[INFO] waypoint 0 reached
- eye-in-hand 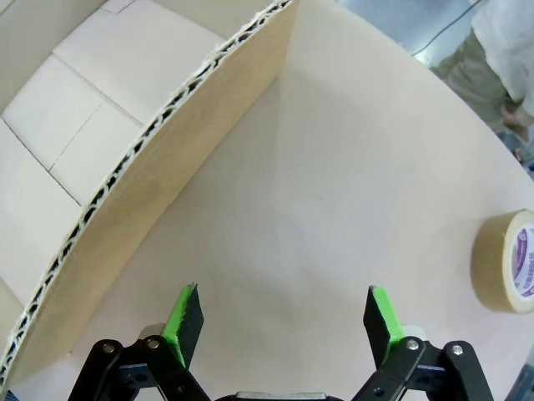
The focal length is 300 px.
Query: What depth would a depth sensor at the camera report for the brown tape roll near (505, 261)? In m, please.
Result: About 0.226 metres.
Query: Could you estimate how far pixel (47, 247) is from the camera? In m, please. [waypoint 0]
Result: About 0.229 metres.
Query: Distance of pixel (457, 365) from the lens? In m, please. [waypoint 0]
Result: About 0.075 metres.
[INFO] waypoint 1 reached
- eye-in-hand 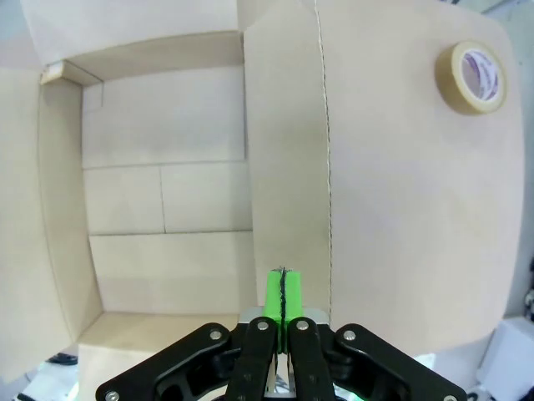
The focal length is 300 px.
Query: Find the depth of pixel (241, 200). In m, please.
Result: About 0.393 metres.
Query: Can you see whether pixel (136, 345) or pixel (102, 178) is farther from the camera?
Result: Pixel (102, 178).
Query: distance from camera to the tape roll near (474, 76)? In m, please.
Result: About 0.373 metres.
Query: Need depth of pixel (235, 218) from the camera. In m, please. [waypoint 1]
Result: About 0.397 metres.
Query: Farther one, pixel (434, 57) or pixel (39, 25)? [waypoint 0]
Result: Pixel (434, 57).
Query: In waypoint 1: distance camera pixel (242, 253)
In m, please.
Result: About 0.403 metres.
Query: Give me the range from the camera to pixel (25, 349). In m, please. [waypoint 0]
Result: About 0.105 metres.
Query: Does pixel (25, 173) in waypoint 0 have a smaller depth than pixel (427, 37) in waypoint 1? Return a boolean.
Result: True
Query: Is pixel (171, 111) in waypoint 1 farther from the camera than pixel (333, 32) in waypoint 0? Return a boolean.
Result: True
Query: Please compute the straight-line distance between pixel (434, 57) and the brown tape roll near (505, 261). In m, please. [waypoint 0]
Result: About 1.698 metres.
